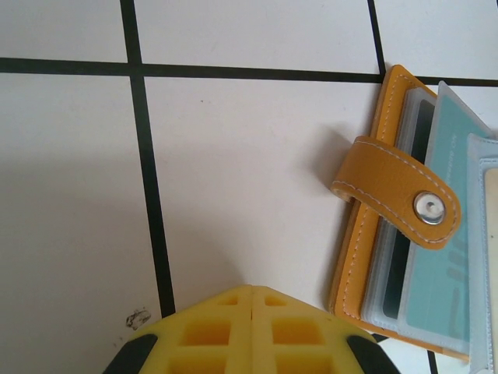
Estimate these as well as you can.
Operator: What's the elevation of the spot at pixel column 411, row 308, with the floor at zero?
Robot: 1.6 centimeters
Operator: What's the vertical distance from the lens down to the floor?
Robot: 9.1 centimeters
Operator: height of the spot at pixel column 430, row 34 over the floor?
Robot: 0.0 centimeters
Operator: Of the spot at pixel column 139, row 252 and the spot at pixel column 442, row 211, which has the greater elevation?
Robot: the spot at pixel column 442, row 211
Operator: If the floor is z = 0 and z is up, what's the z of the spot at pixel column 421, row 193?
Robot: 2.9 centimeters
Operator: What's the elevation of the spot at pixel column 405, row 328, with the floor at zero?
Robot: 1.5 centimeters
